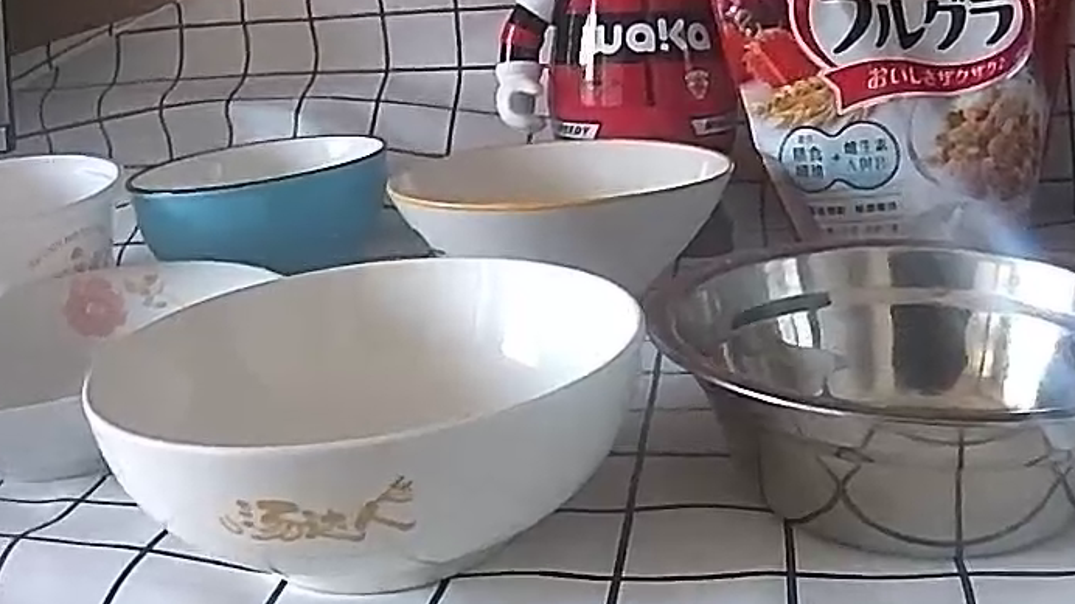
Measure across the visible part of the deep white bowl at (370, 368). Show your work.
Actual size ≈ 13.5 cm
Opposite edges: (112, 471), (630, 385)
Size in pixels = √((630 - 112)² + (471 - 385)²) = 525 px
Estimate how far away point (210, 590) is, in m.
0.319
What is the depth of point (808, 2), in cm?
53.7
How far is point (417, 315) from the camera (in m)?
0.397
